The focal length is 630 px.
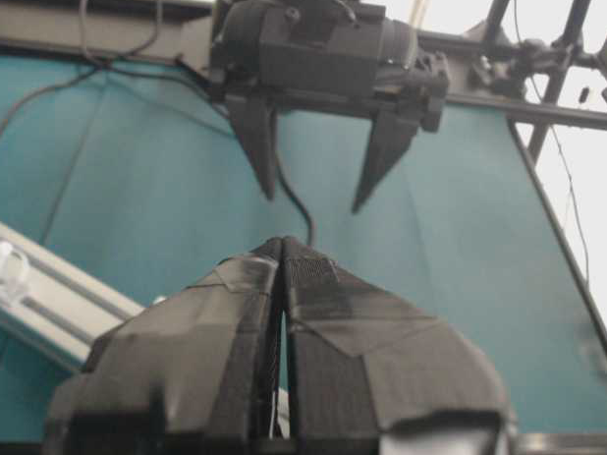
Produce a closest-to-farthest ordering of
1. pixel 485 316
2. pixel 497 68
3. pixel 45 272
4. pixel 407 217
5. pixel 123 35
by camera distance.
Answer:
pixel 45 272, pixel 485 316, pixel 407 217, pixel 123 35, pixel 497 68

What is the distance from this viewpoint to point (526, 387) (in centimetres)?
47.6

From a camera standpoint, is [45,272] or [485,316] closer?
[45,272]

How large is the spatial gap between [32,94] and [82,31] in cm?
12.4

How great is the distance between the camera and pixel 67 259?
49.9 centimetres

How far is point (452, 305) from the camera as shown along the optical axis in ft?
1.730

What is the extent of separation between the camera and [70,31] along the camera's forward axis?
75.1cm

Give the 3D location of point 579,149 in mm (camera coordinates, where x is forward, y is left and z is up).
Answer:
(740, -324, 91)

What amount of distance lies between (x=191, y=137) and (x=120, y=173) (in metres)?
0.090

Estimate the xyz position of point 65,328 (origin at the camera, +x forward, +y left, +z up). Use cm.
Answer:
(42.7, 16.3, -6.9)

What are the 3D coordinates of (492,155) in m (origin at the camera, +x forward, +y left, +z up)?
(0.701, -0.211, 0.080)

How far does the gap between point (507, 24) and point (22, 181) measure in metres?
0.677

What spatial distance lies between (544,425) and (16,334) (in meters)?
0.385

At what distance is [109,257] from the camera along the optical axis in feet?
1.668

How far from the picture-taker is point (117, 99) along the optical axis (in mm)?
667

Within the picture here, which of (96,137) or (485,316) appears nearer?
(485,316)

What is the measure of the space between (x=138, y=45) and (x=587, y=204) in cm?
54.2

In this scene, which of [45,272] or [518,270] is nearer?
[45,272]

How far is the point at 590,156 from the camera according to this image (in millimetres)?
735

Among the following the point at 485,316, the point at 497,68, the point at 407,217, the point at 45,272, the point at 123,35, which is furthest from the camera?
the point at 497,68

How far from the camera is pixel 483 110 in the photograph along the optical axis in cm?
77.1

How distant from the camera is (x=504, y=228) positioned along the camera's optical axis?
611mm

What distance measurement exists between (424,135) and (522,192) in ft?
0.408
